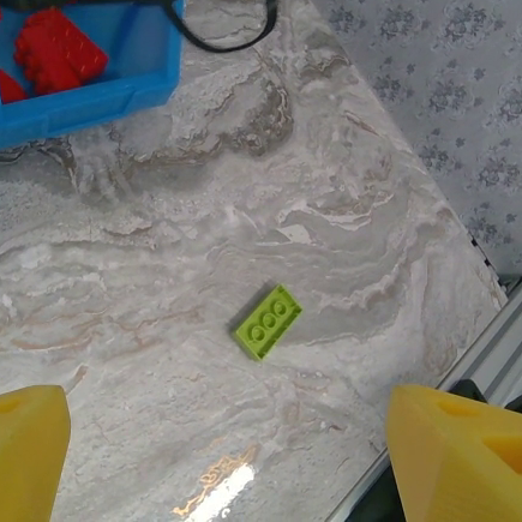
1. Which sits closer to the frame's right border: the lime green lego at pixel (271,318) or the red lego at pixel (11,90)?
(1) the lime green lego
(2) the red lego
(1)
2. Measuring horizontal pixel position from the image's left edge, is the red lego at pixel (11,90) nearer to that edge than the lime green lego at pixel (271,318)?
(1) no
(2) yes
(2)
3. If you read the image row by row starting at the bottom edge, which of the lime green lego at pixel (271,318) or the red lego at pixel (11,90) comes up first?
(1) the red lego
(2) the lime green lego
(2)
